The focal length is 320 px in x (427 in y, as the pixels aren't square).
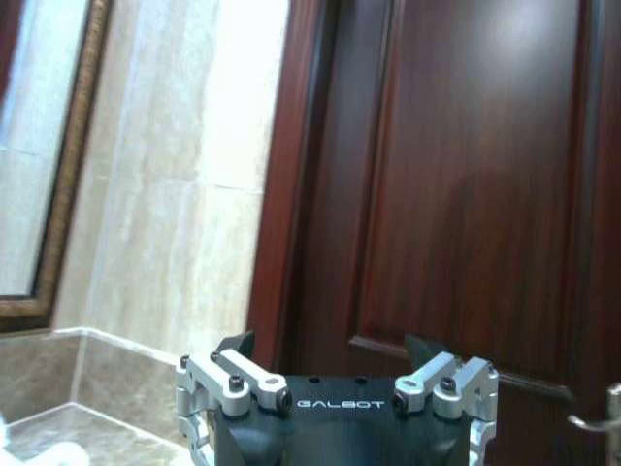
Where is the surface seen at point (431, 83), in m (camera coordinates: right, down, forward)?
(0.264, -0.261, 0.714)

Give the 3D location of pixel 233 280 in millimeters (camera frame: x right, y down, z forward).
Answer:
(-170, 67, 653)

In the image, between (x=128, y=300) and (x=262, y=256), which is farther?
(x=128, y=300)

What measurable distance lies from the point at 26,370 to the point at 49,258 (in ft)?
0.522

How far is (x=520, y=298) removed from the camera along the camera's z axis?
0.633m

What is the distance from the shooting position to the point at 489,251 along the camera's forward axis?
25.75 inches

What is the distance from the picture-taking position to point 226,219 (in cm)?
67.3

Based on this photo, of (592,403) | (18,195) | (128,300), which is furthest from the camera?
(18,195)

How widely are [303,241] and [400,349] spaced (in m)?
0.268

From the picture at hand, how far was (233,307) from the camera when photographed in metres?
0.645

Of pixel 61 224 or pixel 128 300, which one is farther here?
pixel 128 300

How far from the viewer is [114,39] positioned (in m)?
0.752

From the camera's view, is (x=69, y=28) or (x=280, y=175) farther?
(x=69, y=28)

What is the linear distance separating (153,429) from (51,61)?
0.742 m

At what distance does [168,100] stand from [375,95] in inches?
19.19

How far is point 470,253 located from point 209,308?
55.4cm

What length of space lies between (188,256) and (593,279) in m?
0.819

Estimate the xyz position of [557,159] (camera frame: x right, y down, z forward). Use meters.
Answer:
(0.500, -0.120, 0.647)

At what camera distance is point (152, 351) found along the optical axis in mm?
663

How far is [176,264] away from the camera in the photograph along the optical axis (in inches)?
26.91

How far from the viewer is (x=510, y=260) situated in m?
0.644

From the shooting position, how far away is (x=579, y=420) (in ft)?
1.810

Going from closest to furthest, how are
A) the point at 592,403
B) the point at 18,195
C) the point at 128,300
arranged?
1. the point at 592,403
2. the point at 128,300
3. the point at 18,195
